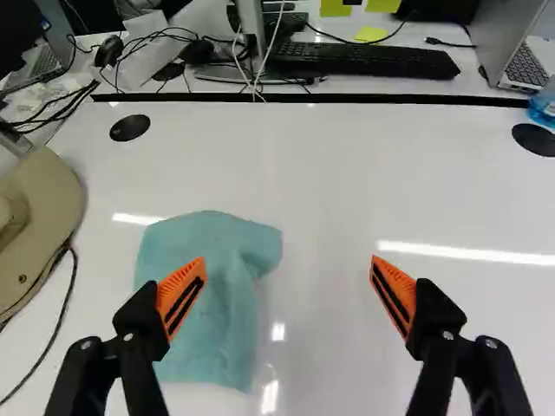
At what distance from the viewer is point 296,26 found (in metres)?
0.61

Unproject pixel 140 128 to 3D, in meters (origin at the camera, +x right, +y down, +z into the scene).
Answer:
(-0.305, -0.185, 0.433)

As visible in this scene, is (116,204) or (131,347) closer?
(131,347)

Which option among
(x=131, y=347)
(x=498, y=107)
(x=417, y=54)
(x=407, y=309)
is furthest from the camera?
(x=417, y=54)

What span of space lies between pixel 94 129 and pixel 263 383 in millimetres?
582

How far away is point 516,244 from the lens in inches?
10.79

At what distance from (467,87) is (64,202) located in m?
0.81

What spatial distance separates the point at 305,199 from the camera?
1.074 ft

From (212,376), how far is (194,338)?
4.6 centimetres

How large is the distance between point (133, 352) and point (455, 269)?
13.20 inches

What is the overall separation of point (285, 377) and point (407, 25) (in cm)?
91.3

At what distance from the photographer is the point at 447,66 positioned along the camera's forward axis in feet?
1.46

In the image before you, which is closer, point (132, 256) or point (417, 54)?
point (132, 256)

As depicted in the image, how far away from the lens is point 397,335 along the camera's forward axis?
0.23 metres

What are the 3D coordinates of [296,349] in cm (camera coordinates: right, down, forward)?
(1.2, 14.8, 22.9)

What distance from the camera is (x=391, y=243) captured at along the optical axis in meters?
0.28

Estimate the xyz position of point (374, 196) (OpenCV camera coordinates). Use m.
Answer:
(0.140, -0.031, 0.325)

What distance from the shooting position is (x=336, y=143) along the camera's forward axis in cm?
38.8

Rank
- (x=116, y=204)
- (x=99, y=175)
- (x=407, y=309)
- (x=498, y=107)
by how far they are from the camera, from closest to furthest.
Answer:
(x=407, y=309)
(x=116, y=204)
(x=99, y=175)
(x=498, y=107)

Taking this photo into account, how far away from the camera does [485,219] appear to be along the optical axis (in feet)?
0.97

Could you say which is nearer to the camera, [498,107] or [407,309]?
[407,309]

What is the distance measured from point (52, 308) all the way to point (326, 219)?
38.6 centimetres

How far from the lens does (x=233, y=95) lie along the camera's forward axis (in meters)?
0.48
